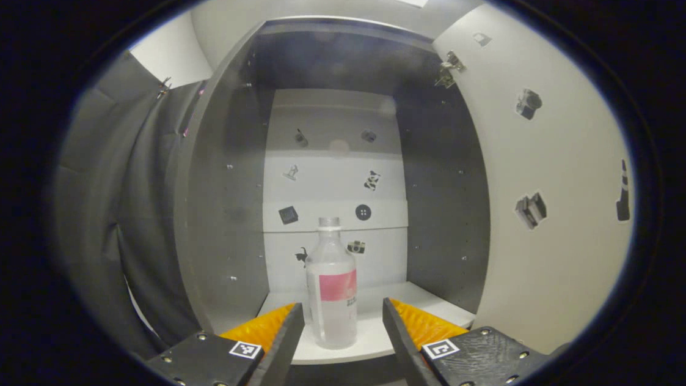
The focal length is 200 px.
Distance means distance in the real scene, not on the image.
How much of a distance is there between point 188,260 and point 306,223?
1.086 feet

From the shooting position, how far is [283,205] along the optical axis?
45.4 cm

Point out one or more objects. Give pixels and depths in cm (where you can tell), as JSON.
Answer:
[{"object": "open grey cabinet", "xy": [222, 196], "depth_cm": 21.8}, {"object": "clear bottle", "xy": [332, 284]}, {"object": "white shelf", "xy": [374, 339], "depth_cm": 20.4}, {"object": "cabinet door", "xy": [554, 189]}]

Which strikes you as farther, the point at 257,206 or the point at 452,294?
the point at 257,206

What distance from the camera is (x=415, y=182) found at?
17.97 inches

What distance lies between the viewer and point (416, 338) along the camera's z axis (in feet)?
0.245

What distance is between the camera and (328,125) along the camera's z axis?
514mm

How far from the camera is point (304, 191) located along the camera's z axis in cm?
46.8

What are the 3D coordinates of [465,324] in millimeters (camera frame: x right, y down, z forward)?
(196, 230, 193)

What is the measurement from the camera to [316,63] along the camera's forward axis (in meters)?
0.385

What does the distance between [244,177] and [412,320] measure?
33.6 centimetres

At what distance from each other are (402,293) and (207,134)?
48.7cm

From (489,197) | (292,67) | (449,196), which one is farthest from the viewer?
(292,67)

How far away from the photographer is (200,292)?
0.417 ft

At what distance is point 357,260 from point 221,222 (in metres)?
0.342

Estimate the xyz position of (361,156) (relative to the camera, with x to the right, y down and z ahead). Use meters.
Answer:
(0.049, -0.109, 0.510)

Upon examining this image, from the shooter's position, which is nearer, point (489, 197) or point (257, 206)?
point (489, 197)

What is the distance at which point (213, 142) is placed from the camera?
185 millimetres
